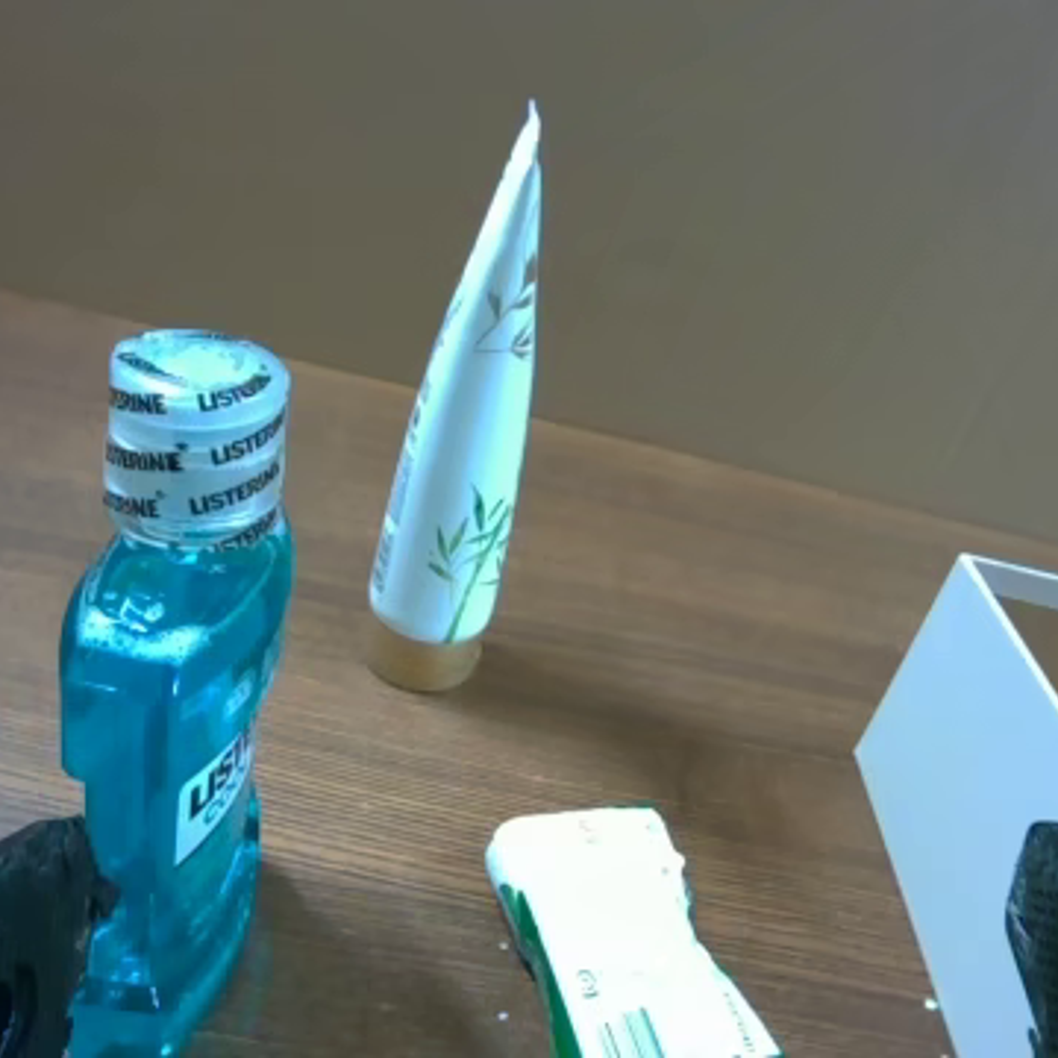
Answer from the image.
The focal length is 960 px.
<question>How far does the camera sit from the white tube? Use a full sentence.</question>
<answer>The camera sees the white tube at a depth of 314 mm.</answer>
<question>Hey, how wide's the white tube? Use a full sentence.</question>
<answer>Side to side, the width of the white tube is about 39 mm.</answer>
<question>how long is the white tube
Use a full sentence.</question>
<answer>Measured along its longest side, the white tube is about 198 mm.</answer>
